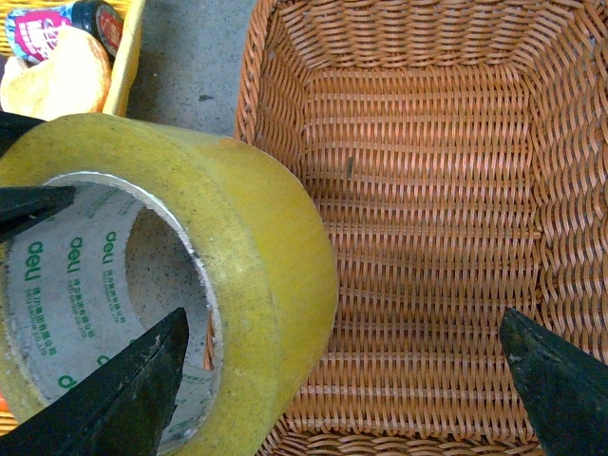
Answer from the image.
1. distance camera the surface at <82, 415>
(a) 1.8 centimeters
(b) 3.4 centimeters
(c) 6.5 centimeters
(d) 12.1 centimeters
c
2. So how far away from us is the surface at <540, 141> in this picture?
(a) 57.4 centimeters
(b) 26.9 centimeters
b
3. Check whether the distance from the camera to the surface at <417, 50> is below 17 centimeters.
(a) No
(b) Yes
a
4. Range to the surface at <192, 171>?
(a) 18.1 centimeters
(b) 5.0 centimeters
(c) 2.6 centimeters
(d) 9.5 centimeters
d
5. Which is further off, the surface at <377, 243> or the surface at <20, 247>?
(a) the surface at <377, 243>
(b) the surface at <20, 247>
a
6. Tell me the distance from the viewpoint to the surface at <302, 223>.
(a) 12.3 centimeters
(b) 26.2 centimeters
a
